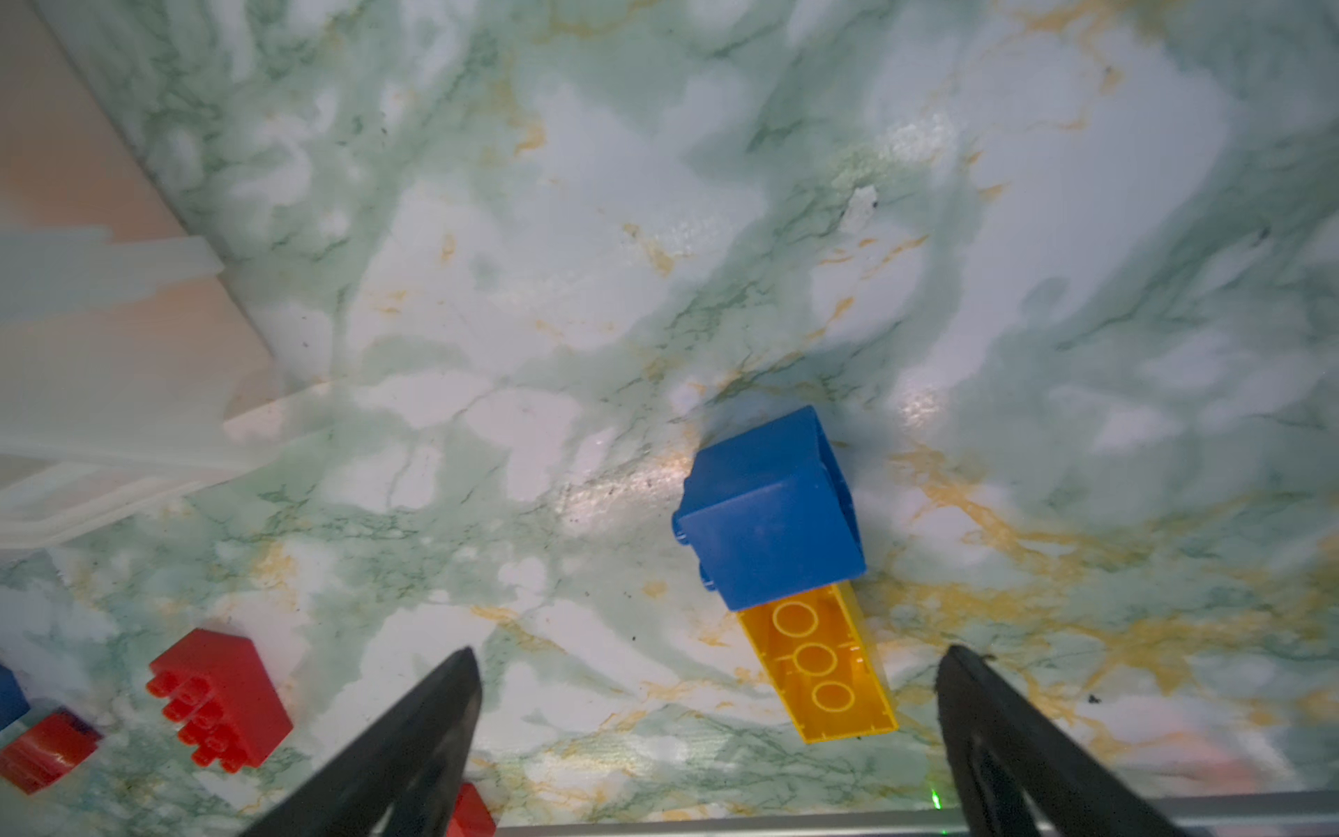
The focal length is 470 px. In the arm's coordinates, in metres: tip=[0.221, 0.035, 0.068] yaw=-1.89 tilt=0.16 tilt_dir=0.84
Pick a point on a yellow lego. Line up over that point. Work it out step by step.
Yellow lego: at (802, 629)
Spot straight below the gripper: (717, 570)
Gap right in the image ≈ 0.024 m
Gap up in the image ≈ -0.028 m
Image right, in the arm's axes = (cos(yaw), sin(yaw)) = (cos(-1.89), sin(-1.89)) = (-0.314, -0.949)
Image up, in the arm's axes = (-sin(yaw), cos(yaw)) = (0.949, -0.314)
Move = gap right × image right + gap up × image up = 0.024 × (-0.314, -0.949) + (-0.028) × (0.949, -0.314) = (-0.034, -0.014) m
Goal = tip + move = (0.221, 0.035) + (-0.034, -0.014) = (0.187, 0.021) m
Length of the move = √((-0.034)² + (-0.014)²) = 0.037 m
Lined up already (within 0.02 m)? 0.037 ≥ 0.02, so no
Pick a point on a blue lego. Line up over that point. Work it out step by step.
Blue lego: at (764, 518)
Spot straight below the gripper: (717, 570)
Gap right in the image ≈ 0.010 m
Gap up in the image ≈ 0.016 m
Image right, in the arm's axes = (cos(yaw), sin(yaw)) = (cos(-1.89), sin(-1.89)) = (-0.314, -0.949)
Image up, in the arm's axes = (-sin(yaw), cos(yaw)) = (0.949, -0.314)
Move = gap right × image right + gap up × image up = 0.010 × (-0.314, -0.949) + 0.016 × (0.949, -0.314) = (0.012, -0.015) m
Goal = tip + move = (0.221, 0.035) + (0.012, -0.015) = (0.233, 0.020) m
Length of the move = √(0.012² + (-0.015)²) = 0.019 m
Lined up already (within 0.02 m)? 0.019 < 0.02, so yes
